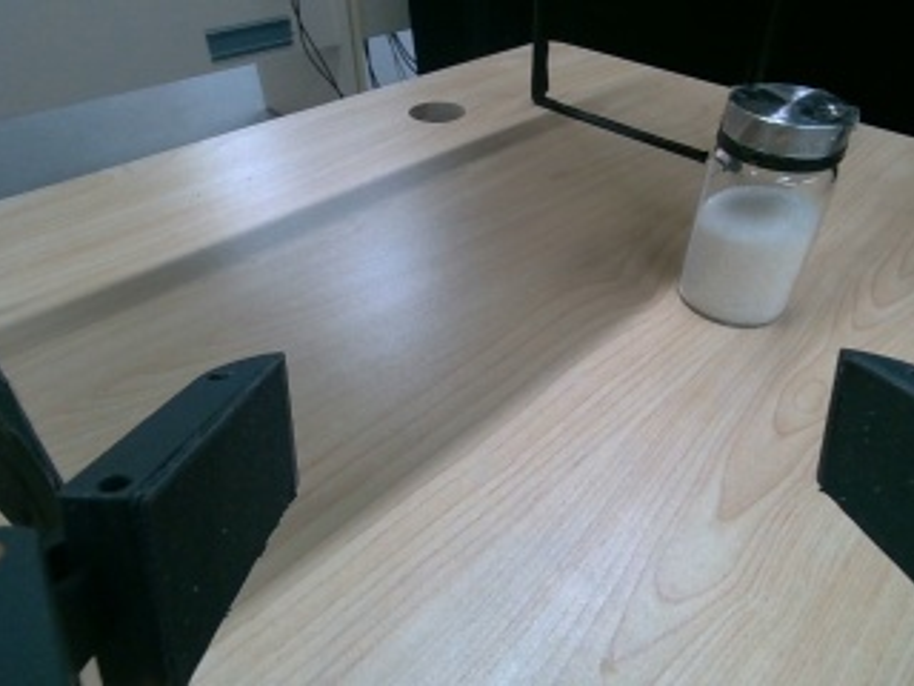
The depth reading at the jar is 293 millimeters.
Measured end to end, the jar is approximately 120 millimeters.
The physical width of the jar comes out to 58 millimeters.
